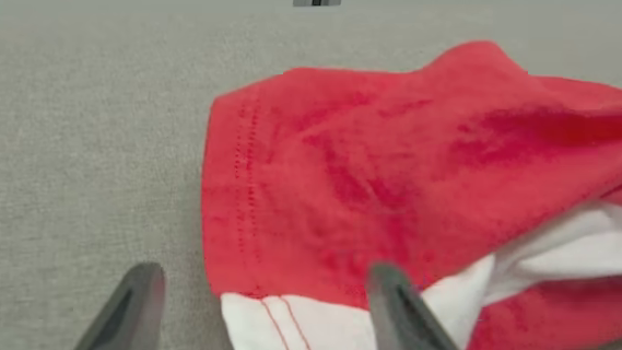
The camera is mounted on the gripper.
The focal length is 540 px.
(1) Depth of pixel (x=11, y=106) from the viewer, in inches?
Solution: Approx. 10.2 in
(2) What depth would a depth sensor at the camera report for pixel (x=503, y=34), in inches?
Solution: Approx. 15.6 in
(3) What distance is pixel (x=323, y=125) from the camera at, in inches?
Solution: Approx. 7.7 in
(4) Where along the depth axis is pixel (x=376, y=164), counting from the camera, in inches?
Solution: Approx. 6.9 in
